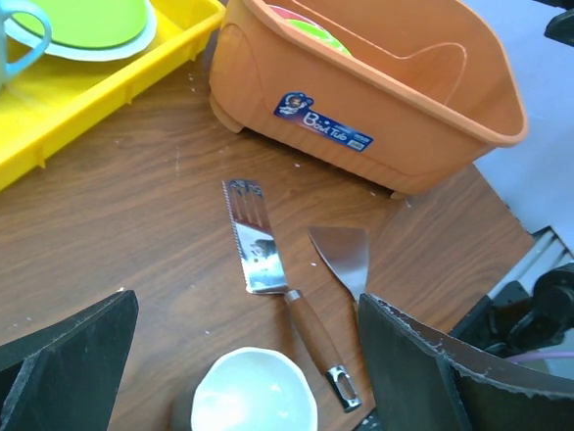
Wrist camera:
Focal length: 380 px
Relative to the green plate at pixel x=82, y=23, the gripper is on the right.
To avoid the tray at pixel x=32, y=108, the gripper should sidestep right.
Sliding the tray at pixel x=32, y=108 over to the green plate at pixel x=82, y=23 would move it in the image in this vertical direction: up.
